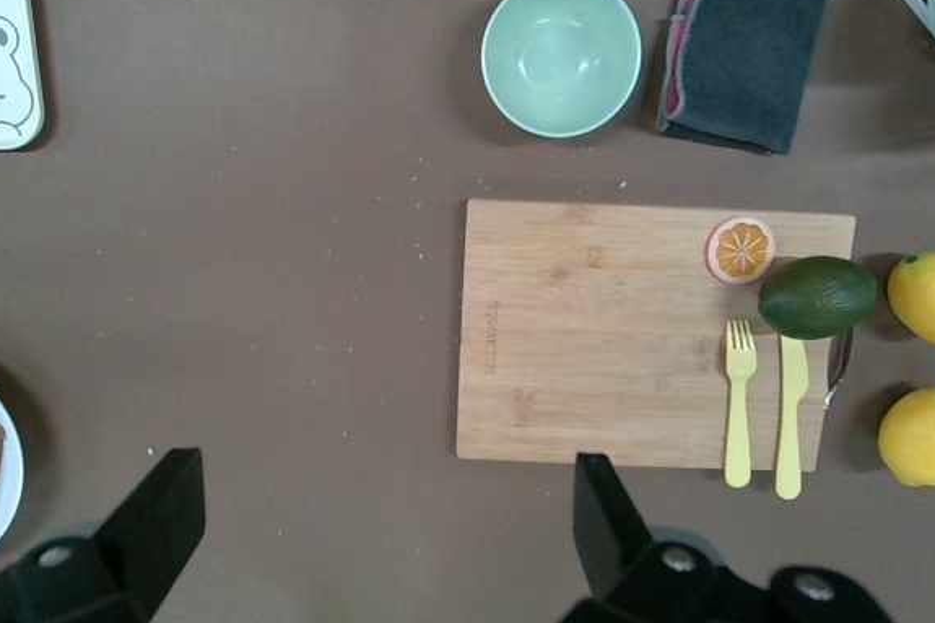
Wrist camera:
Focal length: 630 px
<question>Could you tell me how far to the left or right the cutting board at <597, 313> is from the fingers, in centimeters?</question>
<answer>Right by 15.3 centimeters</answer>
<question>What's the depth of the cutting board at <597, 313> in this frame, in centimeters?</question>
<answer>54.2 centimeters</answer>
